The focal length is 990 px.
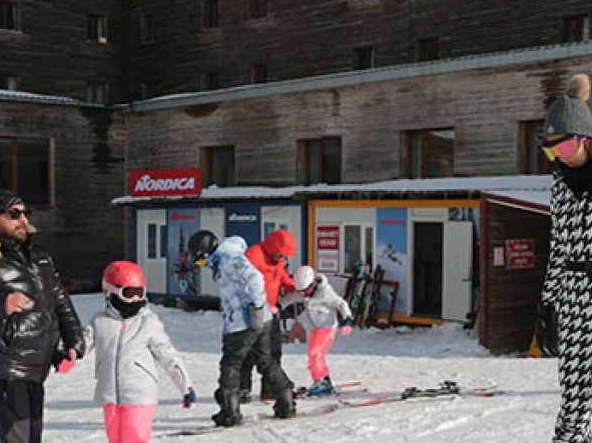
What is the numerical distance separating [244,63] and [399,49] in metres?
7.16

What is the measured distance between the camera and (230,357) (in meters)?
9.44

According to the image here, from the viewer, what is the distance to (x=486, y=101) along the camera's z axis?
2246 cm

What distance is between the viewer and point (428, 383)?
12.0 metres

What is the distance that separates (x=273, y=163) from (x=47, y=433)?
18222 millimetres

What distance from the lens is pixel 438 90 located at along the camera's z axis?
917 inches

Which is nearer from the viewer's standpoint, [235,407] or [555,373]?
[235,407]

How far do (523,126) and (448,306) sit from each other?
5.70 m

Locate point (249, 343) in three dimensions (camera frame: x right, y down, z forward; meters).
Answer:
(-0.45, 1.19, 9.53)

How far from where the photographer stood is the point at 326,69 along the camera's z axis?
34640mm

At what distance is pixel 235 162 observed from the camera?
1098 inches

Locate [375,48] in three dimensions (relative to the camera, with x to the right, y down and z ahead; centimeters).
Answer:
(263, -575, 3322)

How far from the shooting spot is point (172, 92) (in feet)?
131

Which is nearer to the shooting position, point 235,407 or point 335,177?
point 235,407

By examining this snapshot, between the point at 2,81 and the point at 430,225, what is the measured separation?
25.6 metres

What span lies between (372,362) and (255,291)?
18.1ft

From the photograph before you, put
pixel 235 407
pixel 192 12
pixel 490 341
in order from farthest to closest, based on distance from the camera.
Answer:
pixel 192 12 > pixel 490 341 > pixel 235 407

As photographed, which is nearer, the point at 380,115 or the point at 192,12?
the point at 380,115

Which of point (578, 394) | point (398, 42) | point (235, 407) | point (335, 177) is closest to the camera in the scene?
point (578, 394)

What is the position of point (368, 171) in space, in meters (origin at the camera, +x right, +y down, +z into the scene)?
(1.79, -1.23, 24.60)

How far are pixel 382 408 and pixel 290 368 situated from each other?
3.95 m

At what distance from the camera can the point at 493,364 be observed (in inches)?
554

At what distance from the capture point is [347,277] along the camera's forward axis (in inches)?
790
